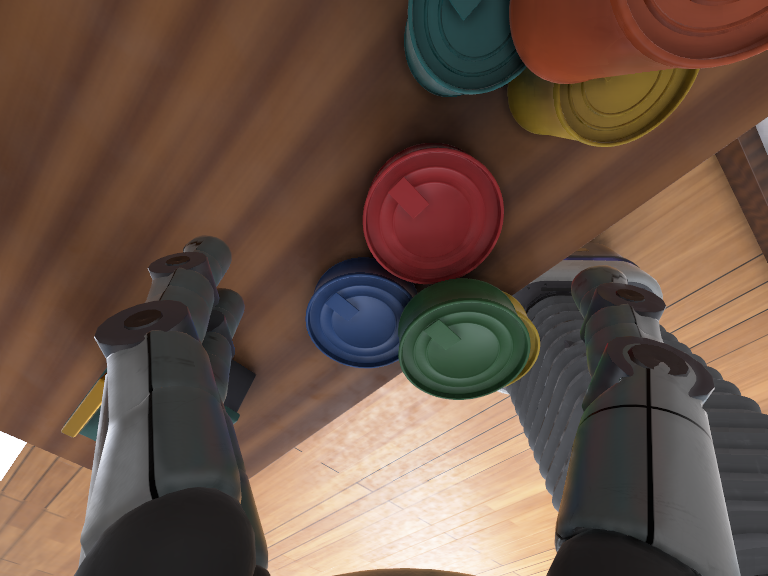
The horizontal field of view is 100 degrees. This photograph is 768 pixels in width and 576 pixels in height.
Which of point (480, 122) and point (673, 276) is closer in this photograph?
point (480, 122)

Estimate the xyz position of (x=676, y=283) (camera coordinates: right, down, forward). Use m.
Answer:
(1.046, -0.016, 1.145)

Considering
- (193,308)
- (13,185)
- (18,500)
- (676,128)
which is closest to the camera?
(193,308)

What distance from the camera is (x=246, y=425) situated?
365 mm

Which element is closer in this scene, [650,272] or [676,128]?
[676,128]

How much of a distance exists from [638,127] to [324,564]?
3.154 meters

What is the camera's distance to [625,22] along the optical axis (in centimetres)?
7.2

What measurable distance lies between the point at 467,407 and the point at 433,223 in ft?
4.803

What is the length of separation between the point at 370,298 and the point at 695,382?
7.58 inches

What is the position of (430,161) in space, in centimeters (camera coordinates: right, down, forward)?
(2.8, -7.7, 19.4)

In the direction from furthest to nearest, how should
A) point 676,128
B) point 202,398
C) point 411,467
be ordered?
point 411,467
point 676,128
point 202,398

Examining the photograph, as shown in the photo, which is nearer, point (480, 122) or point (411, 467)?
point (480, 122)

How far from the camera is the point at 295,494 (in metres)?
1.923

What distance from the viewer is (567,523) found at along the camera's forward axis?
51 mm

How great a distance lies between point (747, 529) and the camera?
39.4cm

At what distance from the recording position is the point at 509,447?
1.637 meters

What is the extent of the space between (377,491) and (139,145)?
6.909 ft

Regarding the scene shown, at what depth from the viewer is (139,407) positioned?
5.3cm

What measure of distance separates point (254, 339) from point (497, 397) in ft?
4.585

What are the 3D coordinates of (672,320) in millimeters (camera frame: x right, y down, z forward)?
(1102, 124, 1224)

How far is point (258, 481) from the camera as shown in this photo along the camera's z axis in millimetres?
1865

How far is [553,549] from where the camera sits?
2.165m

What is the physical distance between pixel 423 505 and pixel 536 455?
56.13 inches
